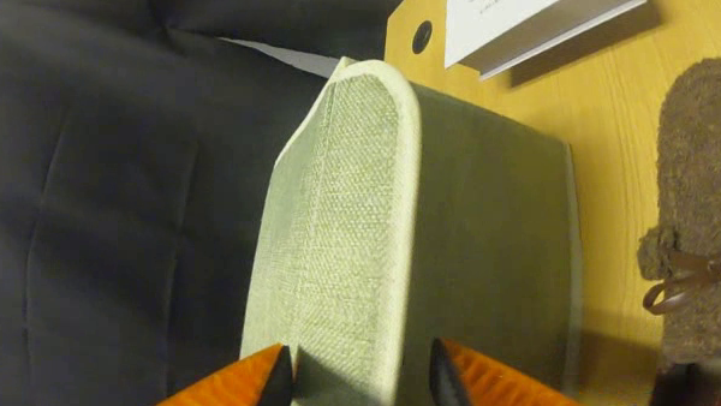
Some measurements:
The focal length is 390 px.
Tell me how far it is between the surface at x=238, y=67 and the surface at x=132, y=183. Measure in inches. 16.8 inches
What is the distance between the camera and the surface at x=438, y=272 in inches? 6.9 inches
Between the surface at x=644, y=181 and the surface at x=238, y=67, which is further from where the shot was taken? the surface at x=238, y=67
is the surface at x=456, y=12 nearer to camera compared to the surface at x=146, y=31 yep
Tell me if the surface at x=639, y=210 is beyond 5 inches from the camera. yep
